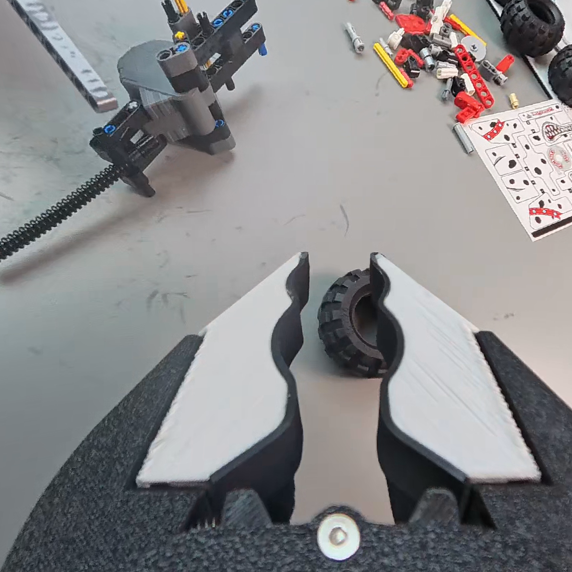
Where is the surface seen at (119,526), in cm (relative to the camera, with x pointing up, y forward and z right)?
(-3.6, 6.0, -2.4)

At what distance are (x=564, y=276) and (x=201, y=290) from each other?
24.3 cm

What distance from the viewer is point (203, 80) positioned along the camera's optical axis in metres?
0.18

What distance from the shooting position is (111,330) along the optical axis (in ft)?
0.60

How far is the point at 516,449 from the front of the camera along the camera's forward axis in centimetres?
6.1

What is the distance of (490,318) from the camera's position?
8.54 inches

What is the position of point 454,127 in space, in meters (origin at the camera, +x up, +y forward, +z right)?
(0.116, 0.263, 0.127)

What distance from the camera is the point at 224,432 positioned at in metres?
0.07

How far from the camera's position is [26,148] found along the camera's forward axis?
0.21 metres

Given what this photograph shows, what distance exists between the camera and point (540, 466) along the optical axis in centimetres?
5.8

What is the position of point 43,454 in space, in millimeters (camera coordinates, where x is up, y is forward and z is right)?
(-67, 161, -91)

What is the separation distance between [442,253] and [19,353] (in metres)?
0.22

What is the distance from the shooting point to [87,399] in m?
0.17

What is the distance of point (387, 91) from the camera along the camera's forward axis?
0.27 metres

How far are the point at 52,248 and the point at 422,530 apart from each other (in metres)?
0.19
